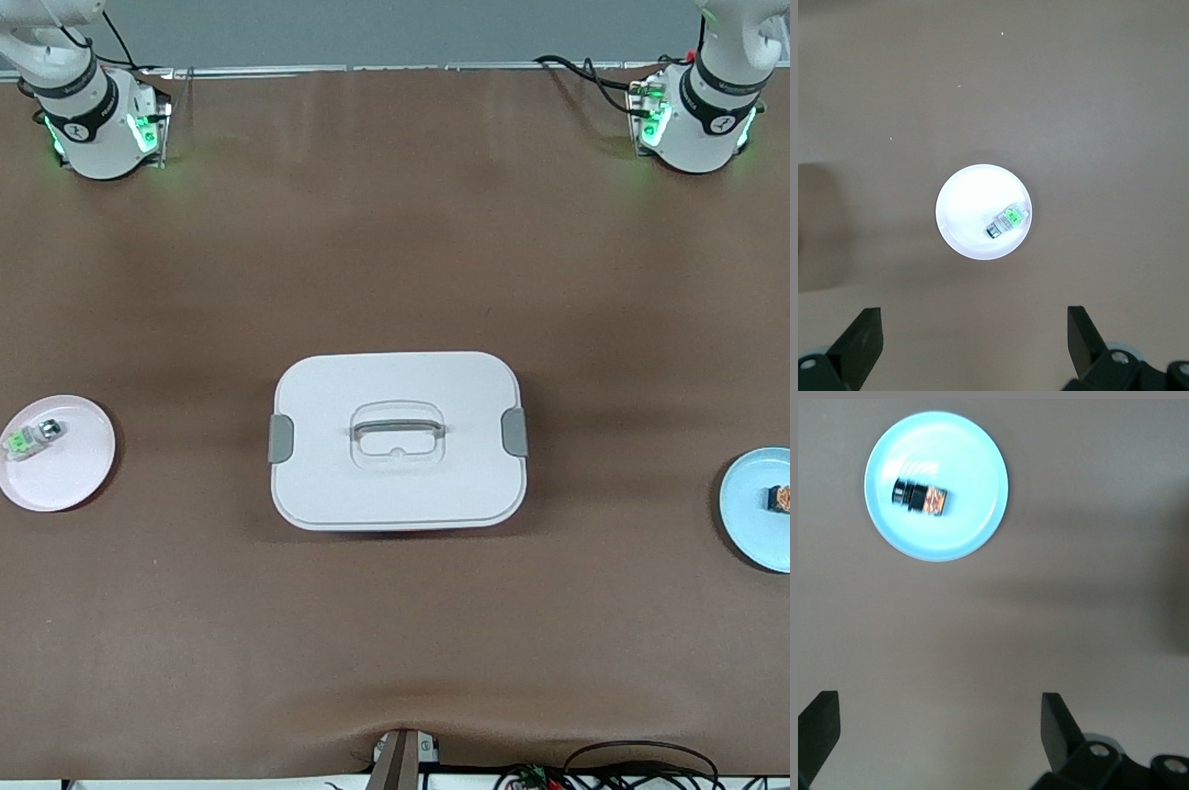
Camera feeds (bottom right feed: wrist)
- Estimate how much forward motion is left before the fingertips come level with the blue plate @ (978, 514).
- 11.9 in
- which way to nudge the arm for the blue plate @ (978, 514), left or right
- right
